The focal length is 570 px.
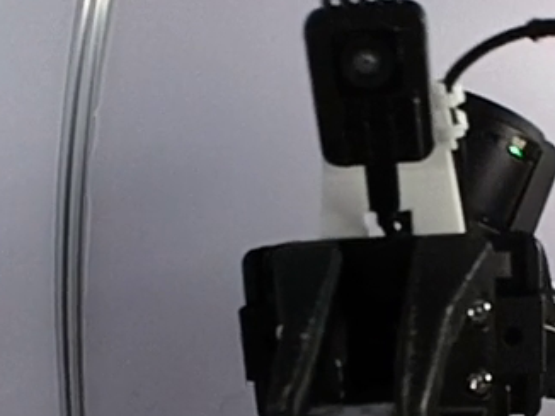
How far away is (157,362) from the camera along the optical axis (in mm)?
776

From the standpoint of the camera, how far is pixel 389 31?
155 mm

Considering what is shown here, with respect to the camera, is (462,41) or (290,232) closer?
(462,41)

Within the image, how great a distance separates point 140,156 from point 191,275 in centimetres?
16.8

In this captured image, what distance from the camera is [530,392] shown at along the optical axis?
0.167 m

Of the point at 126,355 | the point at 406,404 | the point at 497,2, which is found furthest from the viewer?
the point at 126,355

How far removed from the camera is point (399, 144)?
0.165 meters

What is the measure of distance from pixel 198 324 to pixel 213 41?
36.5 centimetres

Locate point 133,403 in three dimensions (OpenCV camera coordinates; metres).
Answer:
(-0.219, 0.280, 0.797)

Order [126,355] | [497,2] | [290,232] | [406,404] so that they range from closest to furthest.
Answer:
1. [406,404]
2. [497,2]
3. [290,232]
4. [126,355]

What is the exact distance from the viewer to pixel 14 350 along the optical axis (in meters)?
0.660

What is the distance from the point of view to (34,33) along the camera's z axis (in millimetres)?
609

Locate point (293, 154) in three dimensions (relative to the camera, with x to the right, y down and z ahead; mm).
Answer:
(19, -64, 690)

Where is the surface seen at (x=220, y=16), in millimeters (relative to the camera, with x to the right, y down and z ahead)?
(-73, -234, 677)

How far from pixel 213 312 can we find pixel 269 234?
0.133 m

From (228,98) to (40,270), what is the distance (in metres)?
0.327

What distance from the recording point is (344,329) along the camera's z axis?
17.4 centimetres

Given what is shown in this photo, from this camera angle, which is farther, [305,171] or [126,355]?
[126,355]

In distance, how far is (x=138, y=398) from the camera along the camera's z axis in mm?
794

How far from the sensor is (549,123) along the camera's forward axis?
2.060ft

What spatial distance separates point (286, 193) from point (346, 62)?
21.31 inches

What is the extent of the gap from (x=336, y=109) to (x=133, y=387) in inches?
28.58

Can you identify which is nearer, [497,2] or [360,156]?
[360,156]
